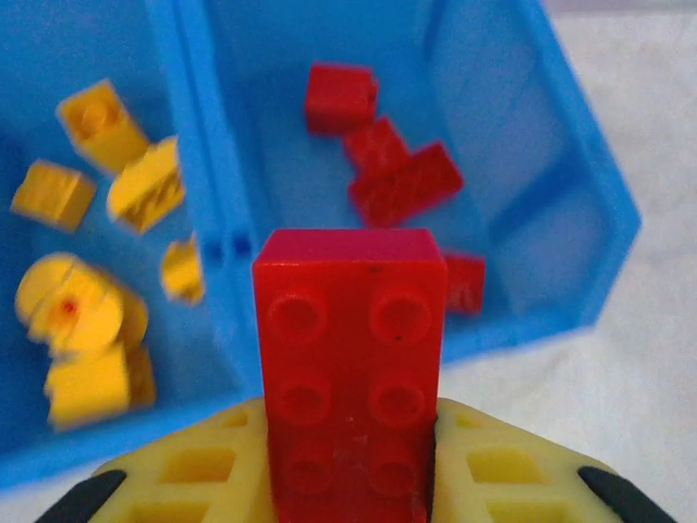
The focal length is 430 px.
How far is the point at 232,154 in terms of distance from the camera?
16.5 cm

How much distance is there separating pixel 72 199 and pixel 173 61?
140 millimetres

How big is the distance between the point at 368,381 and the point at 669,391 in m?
0.265

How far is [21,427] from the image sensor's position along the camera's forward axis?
8.66 inches

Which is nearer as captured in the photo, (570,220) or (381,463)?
(381,463)

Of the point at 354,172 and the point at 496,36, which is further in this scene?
the point at 354,172

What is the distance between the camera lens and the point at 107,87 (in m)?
0.249

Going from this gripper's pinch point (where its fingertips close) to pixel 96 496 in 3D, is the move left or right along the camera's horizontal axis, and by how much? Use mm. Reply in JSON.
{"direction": "left", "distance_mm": 35}

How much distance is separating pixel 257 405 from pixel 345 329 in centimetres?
2.9

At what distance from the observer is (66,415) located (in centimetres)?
21.5

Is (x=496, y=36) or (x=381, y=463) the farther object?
(x=496, y=36)

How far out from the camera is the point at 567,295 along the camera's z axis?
0.199 m

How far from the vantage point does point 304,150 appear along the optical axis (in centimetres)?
28.4

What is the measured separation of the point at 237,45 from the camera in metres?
0.261

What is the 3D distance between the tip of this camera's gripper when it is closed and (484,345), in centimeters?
11.7

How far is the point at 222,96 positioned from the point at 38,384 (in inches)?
7.53

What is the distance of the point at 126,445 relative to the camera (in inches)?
7.49

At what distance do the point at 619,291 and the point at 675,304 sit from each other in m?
0.035

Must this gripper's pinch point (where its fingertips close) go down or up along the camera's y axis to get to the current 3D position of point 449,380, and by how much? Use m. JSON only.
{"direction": "down", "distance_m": 0.035}

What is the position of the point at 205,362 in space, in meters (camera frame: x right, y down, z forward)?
(-0.082, 0.059, 0.253)

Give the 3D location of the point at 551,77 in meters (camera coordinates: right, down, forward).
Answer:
(0.086, -0.076, 0.175)

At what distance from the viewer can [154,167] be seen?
0.248 meters

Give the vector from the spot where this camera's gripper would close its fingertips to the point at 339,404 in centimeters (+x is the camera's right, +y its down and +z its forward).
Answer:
(-0.2, -1.0, -1.7)

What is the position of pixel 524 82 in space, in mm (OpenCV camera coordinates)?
(82, -82, 193)

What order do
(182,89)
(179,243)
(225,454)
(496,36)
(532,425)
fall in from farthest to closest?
(179,243), (532,425), (496,36), (182,89), (225,454)

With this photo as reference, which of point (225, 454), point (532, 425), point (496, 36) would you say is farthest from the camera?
point (532, 425)
